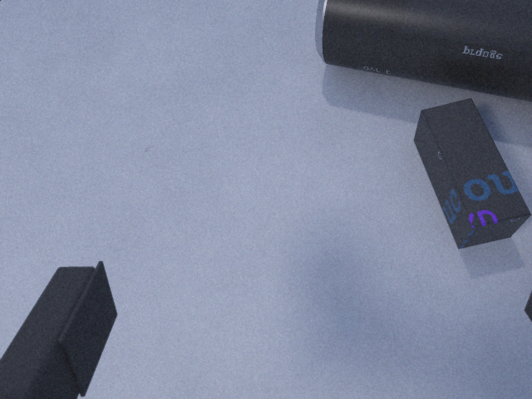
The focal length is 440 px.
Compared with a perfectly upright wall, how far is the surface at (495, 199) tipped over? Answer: 90 degrees
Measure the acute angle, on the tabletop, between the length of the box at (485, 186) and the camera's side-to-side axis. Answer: 79 degrees
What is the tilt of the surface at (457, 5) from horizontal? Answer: 30 degrees
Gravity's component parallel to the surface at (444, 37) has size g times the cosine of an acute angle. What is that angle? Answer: 32 degrees
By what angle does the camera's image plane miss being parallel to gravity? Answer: 63 degrees
